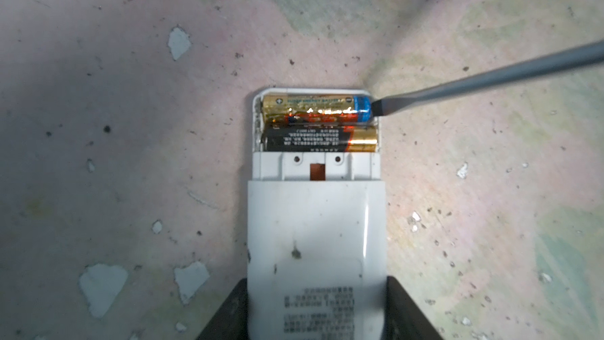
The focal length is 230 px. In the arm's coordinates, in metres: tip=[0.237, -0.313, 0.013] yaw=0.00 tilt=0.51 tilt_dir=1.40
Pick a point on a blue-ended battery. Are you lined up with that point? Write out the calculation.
Blue-ended battery: pixel (316, 106)
Spot straight below the gripper: (313, 287)
Offset right in the image ≈ 0.000 m
Offset up in the image ≈ 0.069 m
Image right, in the arm's axes = (cos(yaw), sin(yaw)) = (cos(0.00), sin(0.00)) = (1.000, 0.000)
Image up, in the arm's axes = (-sin(yaw), cos(yaw)) = (0.000, 1.000)
Move = offset right · image right + offset up · image up = 0.000 · (1.000, 0.000) + 0.069 · (0.000, 1.000) = (0.000, 0.069) m
Goal = tip + move = (0.237, -0.313) + (0.000, 0.069) = (0.237, -0.244) m
Distance to move = √(0.000² + 0.069²) = 0.069 m
Lined up (within 0.02 m)? 0.069 ≥ 0.02, so no
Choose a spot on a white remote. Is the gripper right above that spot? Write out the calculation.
White remote: pixel (316, 222)
Spot straight below the gripper: (313, 287)
Offset right in the image ≈ -0.001 m
Offset up in the image ≈ 0.027 m
Image right, in the arm's axes = (cos(yaw), sin(yaw)) = (cos(0.00), sin(0.00)) = (1.000, 0.000)
Image up, in the arm's axes = (-sin(yaw), cos(yaw)) = (0.000, 1.000)
Move = offset right · image right + offset up · image up = -0.001 · (1.000, 0.000) + 0.027 · (0.000, 1.000) = (-0.001, 0.027) m
Goal = tip + move = (0.237, -0.313) + (-0.001, 0.027) = (0.236, -0.286) m
Distance to move = √((-0.001)² + 0.027²) = 0.027 m
Lined up (within 0.02 m)? 0.027 ≥ 0.02, so no
